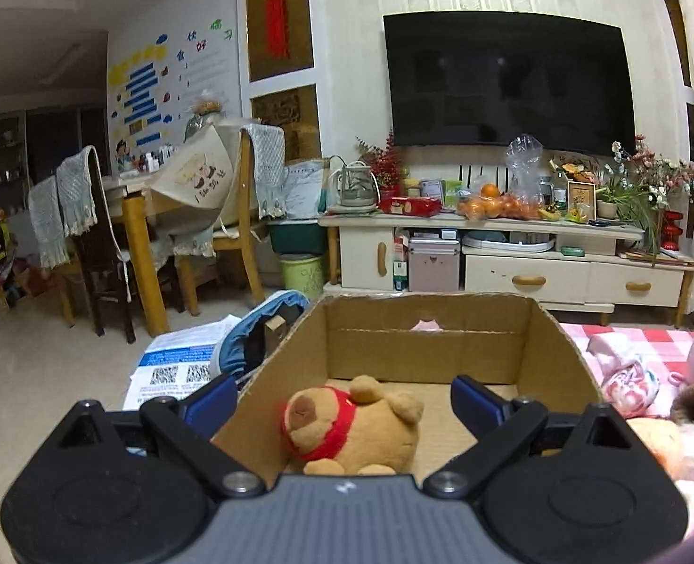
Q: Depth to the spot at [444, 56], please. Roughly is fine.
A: The estimated depth of the spot at [444, 56] from the camera is 124 centimetres.
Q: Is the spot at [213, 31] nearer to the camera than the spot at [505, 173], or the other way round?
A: Of the spot at [213, 31] and the spot at [505, 173], the one nearer the lens is the spot at [505, 173].
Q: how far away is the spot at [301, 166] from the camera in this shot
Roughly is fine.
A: From the viewpoint of this photo, the spot at [301, 166] is 160 centimetres away.
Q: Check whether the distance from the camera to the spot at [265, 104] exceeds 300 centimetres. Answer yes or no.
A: No.
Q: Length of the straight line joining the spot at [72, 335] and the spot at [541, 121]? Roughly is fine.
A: Straight-line distance, the spot at [72, 335] to the spot at [541, 121]: 247 centimetres.
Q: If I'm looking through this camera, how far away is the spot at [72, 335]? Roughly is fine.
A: The spot at [72, 335] has a depth from the camera of 144 centimetres.
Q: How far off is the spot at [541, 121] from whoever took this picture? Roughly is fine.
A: Seen from the camera, the spot at [541, 121] lies at a depth of 119 centimetres.
